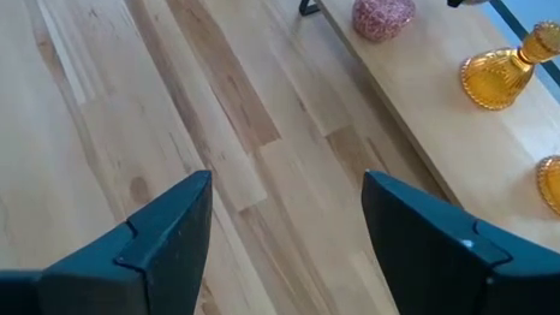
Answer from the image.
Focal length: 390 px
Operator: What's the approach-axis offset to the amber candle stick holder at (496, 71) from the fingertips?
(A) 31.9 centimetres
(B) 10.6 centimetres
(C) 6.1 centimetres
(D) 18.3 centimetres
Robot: A
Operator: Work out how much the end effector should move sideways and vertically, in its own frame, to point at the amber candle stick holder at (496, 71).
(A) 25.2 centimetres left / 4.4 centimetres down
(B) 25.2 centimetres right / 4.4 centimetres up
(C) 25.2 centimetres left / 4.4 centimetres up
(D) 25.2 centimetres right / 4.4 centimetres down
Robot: D
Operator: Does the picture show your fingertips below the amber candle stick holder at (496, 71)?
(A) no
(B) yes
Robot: B
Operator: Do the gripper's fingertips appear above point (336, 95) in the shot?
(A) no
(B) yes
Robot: A
